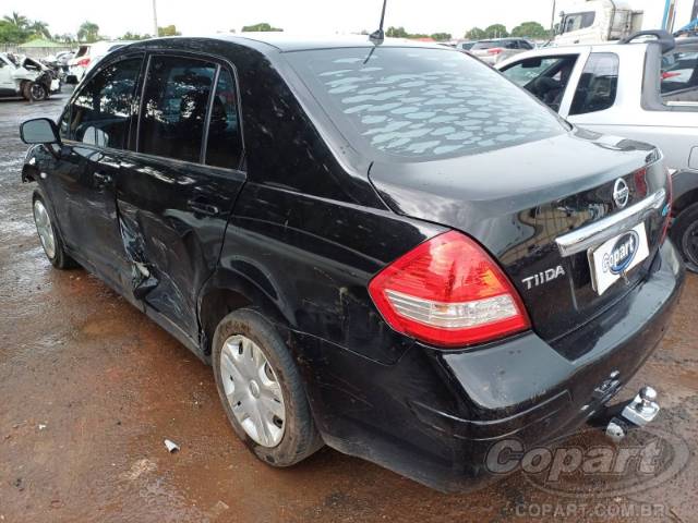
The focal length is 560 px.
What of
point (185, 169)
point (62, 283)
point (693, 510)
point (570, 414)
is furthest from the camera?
point (62, 283)

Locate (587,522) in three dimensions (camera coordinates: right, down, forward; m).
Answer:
(0.86, 0.94, 2.03)

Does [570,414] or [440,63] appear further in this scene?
[440,63]

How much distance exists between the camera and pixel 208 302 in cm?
242

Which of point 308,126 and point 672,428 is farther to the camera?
point 672,428

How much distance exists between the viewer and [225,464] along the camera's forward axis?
2.38 metres

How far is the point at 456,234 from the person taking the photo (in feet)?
5.11

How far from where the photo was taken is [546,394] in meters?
1.62

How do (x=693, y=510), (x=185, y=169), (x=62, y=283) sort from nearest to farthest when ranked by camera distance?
(x=693, y=510) < (x=185, y=169) < (x=62, y=283)

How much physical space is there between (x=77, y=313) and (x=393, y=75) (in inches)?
107

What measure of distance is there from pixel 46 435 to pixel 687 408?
2.98 m

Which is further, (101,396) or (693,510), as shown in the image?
(101,396)

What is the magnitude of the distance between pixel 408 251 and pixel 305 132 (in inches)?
24.2

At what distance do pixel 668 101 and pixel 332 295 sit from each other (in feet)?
12.0

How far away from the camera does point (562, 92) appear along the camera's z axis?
15.2ft

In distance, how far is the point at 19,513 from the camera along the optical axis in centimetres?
214

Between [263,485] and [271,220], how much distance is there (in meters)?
1.08

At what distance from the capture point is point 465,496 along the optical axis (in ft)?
7.16

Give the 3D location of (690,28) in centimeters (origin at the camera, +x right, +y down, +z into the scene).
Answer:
(915, -623, 1510)

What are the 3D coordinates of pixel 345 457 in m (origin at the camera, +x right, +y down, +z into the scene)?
(-0.02, 0.84, 2.42)

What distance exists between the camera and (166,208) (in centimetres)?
255

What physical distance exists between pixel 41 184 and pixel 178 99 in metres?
2.06

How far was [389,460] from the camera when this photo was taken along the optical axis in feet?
5.89
